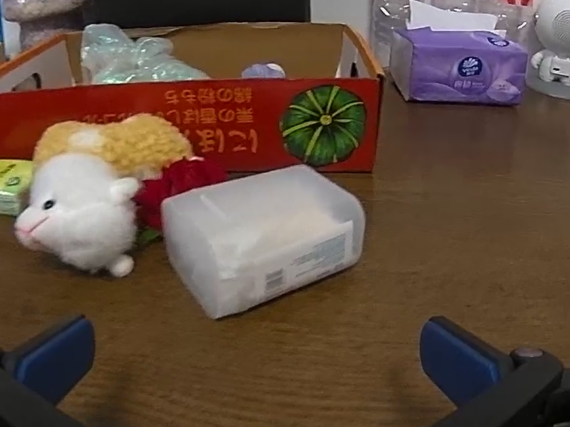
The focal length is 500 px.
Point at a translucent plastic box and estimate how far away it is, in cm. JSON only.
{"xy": [266, 241], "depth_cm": 22.5}
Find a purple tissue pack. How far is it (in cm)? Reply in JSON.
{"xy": [461, 70], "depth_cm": 48.4}
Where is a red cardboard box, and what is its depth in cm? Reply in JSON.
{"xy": [7, 120], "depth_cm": 34.9}
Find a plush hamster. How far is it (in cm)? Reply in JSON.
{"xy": [91, 201], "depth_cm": 24.1}
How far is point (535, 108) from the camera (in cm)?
50.1
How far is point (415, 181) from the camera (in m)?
0.348
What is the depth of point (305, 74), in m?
0.549
